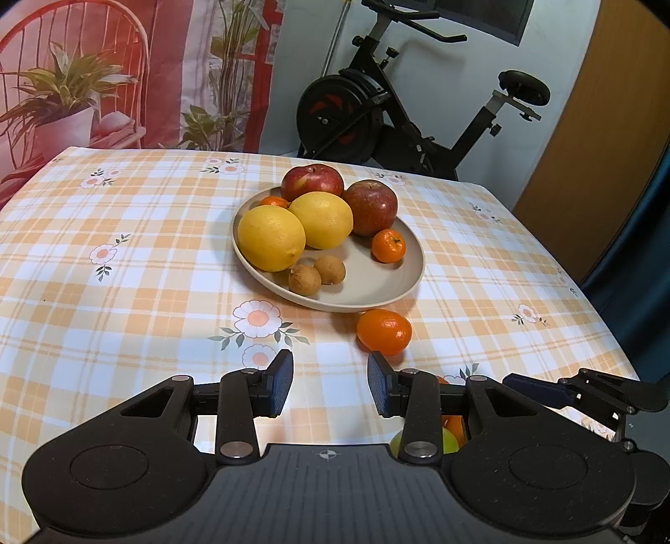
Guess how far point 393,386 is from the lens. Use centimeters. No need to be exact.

11 centimeters, roughly.

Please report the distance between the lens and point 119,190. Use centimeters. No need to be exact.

Close to 33 centimeters.

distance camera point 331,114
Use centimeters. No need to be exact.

Somewhere near 129 centimeters.

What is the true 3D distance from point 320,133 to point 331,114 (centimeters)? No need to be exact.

About 12 centimeters apart.

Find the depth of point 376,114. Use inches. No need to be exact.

47 inches or so.

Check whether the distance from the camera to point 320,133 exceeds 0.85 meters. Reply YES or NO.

YES

